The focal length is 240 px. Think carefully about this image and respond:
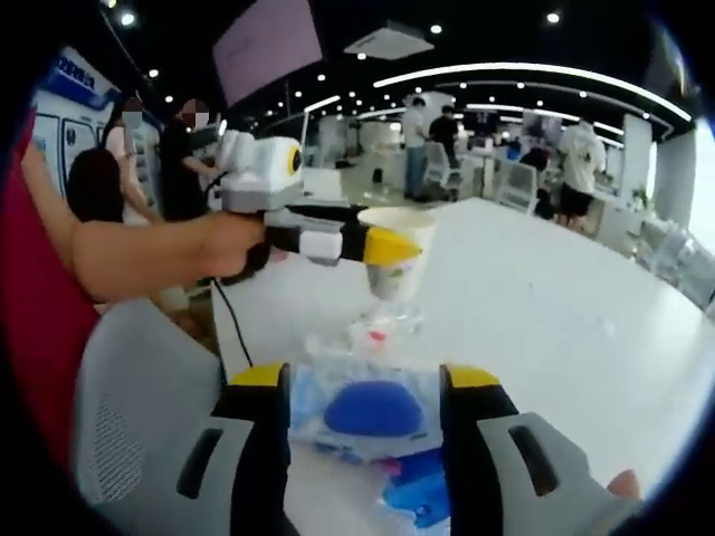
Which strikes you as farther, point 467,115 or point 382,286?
point 467,115

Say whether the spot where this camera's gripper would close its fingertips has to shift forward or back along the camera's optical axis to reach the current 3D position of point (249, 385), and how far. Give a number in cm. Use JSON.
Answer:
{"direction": "back", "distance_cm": 5.0}

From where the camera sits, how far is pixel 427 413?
22.0cm

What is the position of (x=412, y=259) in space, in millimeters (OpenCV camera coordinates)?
(46, -3, 213)

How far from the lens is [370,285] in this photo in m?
0.249

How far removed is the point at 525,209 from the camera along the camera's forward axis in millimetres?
2003

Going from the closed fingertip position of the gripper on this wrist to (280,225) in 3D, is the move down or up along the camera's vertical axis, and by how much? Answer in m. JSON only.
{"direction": "up", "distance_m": 0.086}

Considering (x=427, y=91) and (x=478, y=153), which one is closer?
(x=478, y=153)

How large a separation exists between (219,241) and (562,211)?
274.0cm

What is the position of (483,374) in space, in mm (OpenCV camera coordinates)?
(52, 48, 84)

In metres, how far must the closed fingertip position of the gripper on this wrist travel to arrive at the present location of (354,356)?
0.202

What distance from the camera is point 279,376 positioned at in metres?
0.087

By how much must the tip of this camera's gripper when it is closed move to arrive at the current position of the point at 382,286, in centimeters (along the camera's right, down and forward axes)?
(0.9, -3.2, 10.7)

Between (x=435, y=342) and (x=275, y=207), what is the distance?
291 mm

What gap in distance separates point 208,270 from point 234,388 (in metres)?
0.161

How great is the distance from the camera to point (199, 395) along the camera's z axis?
22.0 cm

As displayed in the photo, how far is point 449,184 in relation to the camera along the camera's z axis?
262.0 centimetres

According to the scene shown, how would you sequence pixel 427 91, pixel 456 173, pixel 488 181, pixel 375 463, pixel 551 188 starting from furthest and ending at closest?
1. pixel 427 91
2. pixel 488 181
3. pixel 456 173
4. pixel 551 188
5. pixel 375 463

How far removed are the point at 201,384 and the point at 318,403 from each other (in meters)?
0.167

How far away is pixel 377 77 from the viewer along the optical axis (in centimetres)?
378.2

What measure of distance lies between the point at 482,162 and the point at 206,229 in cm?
378.6

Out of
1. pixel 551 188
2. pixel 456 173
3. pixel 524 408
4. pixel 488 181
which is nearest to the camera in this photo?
pixel 524 408

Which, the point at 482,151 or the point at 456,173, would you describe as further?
the point at 482,151

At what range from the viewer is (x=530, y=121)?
6.669 feet

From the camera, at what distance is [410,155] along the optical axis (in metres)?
3.339

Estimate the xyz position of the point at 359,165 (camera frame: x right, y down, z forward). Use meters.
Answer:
(-0.068, -2.209, 5.058)

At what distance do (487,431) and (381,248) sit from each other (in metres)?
0.151
